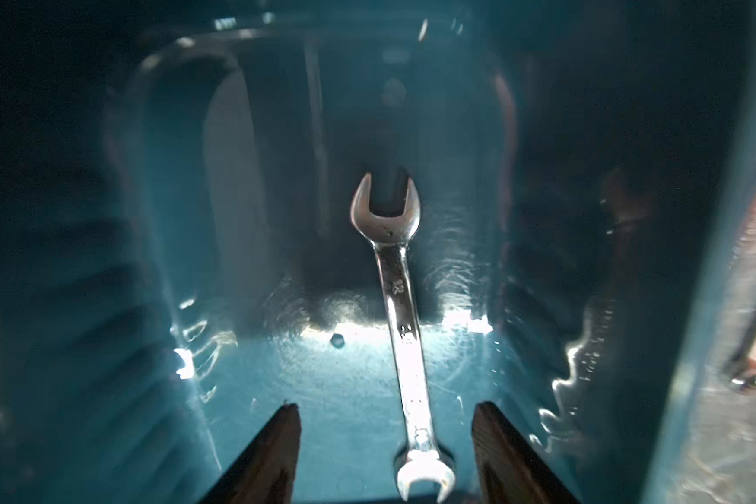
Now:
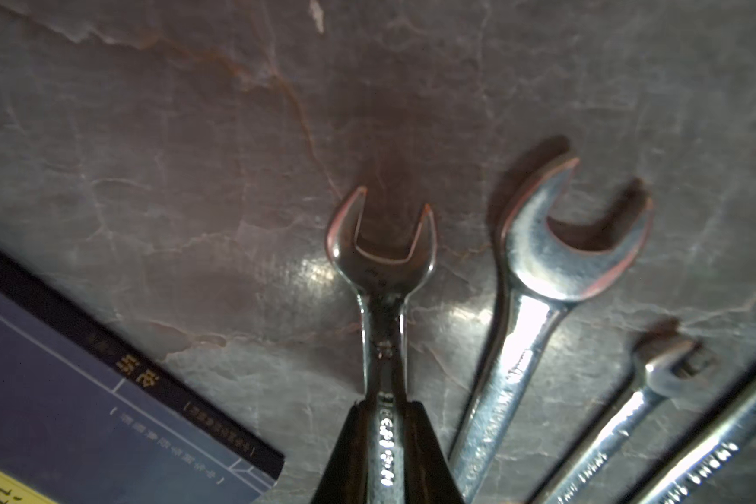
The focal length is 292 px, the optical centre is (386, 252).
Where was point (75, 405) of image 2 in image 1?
out of view
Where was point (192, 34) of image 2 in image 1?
out of view
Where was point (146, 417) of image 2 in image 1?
out of view
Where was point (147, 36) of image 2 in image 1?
out of view
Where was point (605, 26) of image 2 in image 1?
out of view
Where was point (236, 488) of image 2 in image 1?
out of view
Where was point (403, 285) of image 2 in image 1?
moved
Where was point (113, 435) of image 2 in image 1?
out of view
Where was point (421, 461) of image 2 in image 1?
on the gripper
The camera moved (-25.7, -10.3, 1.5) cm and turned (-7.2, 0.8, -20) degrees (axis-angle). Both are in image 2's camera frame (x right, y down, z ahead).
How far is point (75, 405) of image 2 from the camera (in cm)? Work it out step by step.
In image 1: out of view, so can't triangulate
Estimated depth: about 10.4 cm
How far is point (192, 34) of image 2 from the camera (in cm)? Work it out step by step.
In image 1: out of view, so can't triangulate
Estimated depth: about 6.6 cm
